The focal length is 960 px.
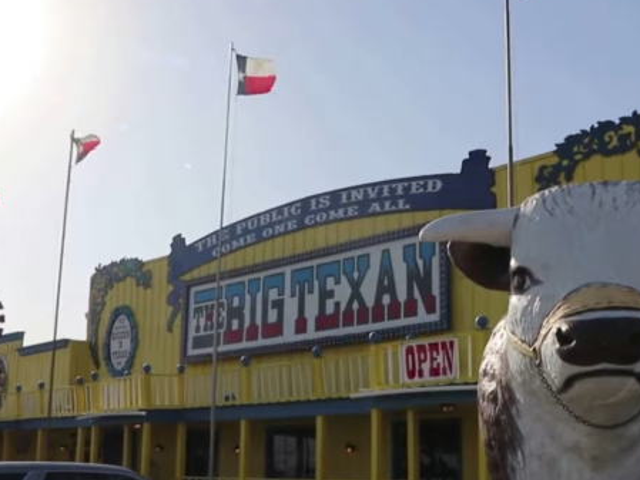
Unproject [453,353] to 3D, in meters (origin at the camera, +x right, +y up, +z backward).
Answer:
(1.75, -1.49, -12.54)

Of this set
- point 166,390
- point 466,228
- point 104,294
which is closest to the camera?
point 466,228

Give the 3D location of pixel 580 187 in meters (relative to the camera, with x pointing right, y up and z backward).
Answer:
(0.92, 0.19, -3.37)

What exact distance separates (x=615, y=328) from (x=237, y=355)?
690 inches

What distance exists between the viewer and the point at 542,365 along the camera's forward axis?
296cm

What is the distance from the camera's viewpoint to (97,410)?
2028 centimetres

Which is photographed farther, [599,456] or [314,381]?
[314,381]

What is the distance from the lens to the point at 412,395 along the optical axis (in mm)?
13296

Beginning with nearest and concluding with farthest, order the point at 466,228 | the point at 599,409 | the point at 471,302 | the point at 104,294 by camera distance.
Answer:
the point at 599,409 → the point at 466,228 → the point at 471,302 → the point at 104,294

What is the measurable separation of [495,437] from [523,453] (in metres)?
0.34

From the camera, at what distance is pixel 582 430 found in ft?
9.95

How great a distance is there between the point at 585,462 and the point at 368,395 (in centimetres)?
1100

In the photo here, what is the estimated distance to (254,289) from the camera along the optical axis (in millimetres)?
19764

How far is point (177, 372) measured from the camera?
70.3 ft

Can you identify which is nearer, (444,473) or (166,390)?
(444,473)

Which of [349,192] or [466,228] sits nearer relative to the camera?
[466,228]

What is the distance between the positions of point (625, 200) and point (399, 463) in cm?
1416

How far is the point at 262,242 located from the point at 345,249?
2.75m

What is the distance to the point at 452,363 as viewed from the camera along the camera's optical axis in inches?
495

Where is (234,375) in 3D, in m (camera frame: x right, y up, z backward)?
(-1.60, -2.55, -18.27)

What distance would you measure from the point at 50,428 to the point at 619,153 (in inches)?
598

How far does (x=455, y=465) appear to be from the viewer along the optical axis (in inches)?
620

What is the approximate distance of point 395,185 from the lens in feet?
55.9
